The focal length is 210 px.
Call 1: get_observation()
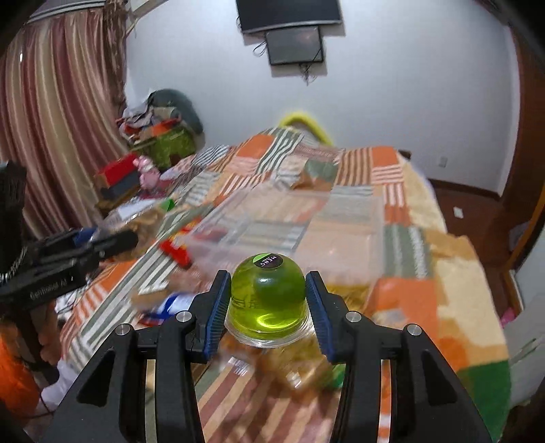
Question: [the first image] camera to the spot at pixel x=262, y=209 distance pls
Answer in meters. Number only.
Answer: 0.468

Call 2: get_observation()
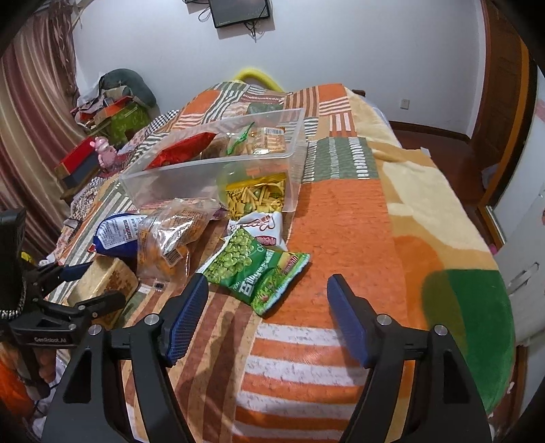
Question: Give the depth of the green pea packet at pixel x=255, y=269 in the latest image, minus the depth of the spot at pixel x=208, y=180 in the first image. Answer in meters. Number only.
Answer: -0.575

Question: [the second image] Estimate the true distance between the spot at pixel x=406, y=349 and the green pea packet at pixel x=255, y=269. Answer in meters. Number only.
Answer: 0.112

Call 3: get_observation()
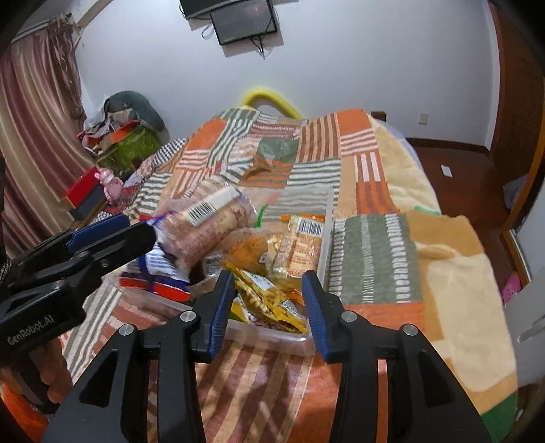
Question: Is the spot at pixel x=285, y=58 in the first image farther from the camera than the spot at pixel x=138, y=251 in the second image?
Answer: yes

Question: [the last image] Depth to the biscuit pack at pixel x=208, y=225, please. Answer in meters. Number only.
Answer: 0.180

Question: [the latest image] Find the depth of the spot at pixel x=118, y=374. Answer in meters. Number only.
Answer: 0.042

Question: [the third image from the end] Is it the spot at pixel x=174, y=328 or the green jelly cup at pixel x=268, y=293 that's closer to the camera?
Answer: spot at pixel x=174, y=328

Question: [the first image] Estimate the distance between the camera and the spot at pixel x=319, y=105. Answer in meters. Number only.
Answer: 1.366

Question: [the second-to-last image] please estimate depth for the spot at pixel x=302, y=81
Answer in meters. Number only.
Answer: 1.314

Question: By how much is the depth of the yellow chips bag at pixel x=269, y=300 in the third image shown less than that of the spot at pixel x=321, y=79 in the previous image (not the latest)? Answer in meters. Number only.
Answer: 1.150

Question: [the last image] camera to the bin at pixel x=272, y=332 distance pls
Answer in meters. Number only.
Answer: 0.120

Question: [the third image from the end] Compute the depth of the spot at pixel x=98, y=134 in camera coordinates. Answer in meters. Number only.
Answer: 1.263

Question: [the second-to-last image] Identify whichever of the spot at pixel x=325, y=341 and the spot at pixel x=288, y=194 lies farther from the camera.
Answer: spot at pixel x=288, y=194

